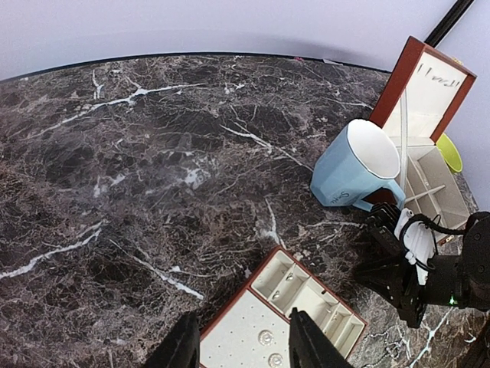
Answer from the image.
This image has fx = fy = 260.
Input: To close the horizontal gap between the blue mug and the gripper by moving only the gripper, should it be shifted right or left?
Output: Right
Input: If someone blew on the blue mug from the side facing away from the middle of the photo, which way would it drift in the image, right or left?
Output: Left
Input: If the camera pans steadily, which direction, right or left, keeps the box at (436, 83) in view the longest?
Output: Right
